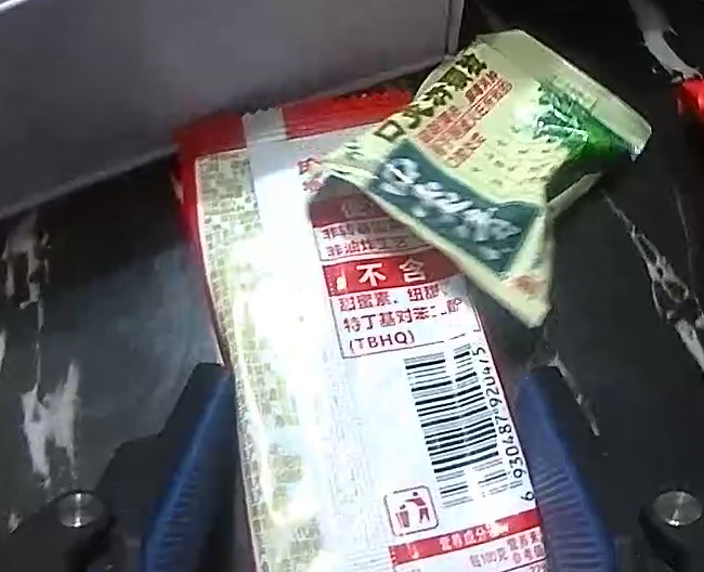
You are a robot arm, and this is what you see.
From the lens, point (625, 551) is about 7.4 centimetres away.
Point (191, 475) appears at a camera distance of 9.5 centimetres.
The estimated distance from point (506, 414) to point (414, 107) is 7.0 centimetres.
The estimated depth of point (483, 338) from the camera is 12.8 centimetres.
